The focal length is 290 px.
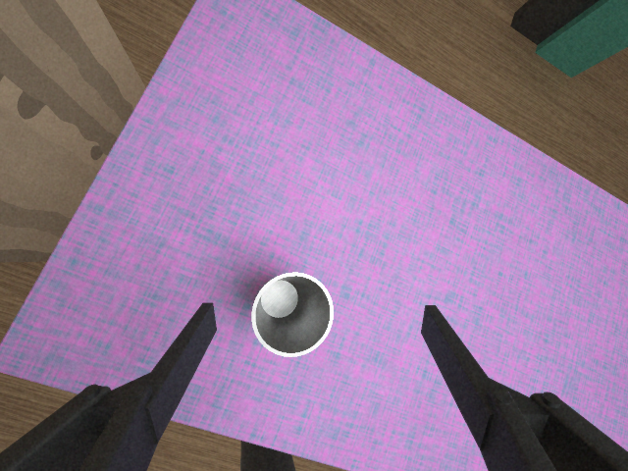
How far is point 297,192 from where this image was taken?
0.359 meters

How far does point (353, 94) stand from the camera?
1.275ft

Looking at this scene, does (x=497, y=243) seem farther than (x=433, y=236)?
Yes

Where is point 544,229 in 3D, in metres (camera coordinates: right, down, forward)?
(0.360, -0.010, 0.450)

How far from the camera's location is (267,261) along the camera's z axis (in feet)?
1.127

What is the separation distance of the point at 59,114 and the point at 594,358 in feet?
3.492

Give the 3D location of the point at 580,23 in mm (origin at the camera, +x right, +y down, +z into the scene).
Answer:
(1372, -1094, 1481)

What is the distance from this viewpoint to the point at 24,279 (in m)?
1.023

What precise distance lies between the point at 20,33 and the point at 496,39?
2.074 meters

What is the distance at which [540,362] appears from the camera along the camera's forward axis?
16.86 inches

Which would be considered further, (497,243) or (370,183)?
(497,243)

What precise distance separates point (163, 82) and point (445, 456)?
23.02 inches

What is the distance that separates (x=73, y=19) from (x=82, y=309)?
1.836 ft

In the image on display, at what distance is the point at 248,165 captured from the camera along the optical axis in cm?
34.7

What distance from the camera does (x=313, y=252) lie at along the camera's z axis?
358mm

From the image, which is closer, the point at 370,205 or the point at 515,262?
the point at 370,205

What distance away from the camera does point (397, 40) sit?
1480 mm
